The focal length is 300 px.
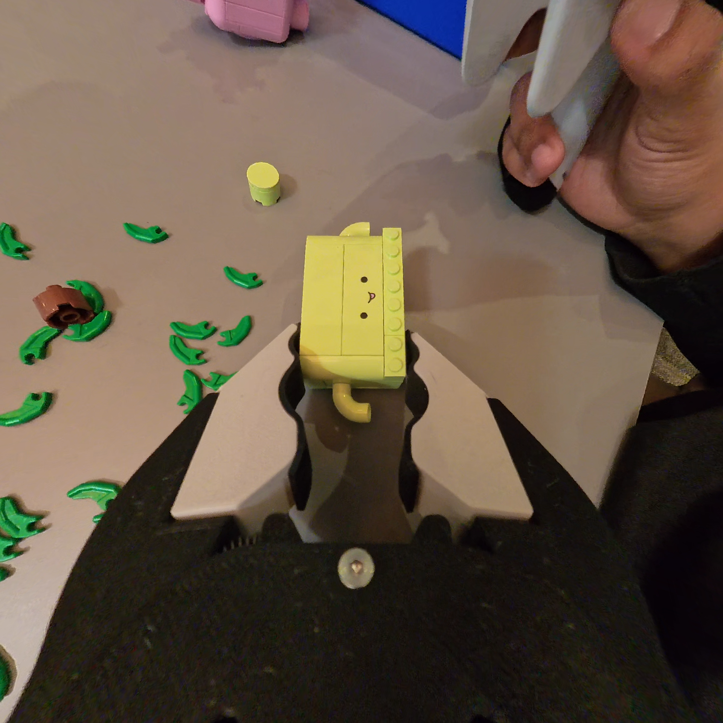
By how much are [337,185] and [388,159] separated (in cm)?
4.0

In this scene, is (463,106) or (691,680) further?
(463,106)

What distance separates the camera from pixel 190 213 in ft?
0.514

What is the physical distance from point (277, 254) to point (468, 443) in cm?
13.4

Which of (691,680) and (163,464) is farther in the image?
(691,680)

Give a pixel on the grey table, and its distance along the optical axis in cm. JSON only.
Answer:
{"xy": [156, 137], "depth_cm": 16.3}

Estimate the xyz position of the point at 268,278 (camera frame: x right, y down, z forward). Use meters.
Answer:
(-0.048, -0.043, 0.156)

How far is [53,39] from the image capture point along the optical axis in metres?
0.166

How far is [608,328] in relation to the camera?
191 mm

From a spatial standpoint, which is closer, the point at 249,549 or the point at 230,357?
the point at 249,549

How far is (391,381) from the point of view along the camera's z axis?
0.124m

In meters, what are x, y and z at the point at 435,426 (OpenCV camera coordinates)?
(0.020, 0.018, 0.082)

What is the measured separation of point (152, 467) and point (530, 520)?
0.275 ft

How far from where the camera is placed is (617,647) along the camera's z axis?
45mm

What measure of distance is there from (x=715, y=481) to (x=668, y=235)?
13.4 centimetres

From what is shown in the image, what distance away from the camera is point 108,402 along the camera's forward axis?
0.129 metres

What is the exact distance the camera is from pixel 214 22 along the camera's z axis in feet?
0.574

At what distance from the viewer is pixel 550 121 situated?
5.84 inches
